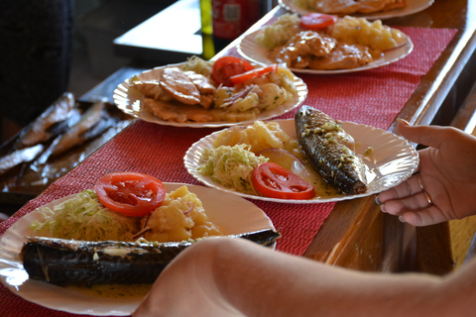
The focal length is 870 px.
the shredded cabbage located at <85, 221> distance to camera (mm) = 820
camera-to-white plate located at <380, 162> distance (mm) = 968
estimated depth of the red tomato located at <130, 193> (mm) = 849
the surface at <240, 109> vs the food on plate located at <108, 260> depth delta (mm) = 344
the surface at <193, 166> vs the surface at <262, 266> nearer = surface at <262, 266>
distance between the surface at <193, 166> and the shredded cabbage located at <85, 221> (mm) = 170
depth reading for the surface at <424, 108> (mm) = 1175
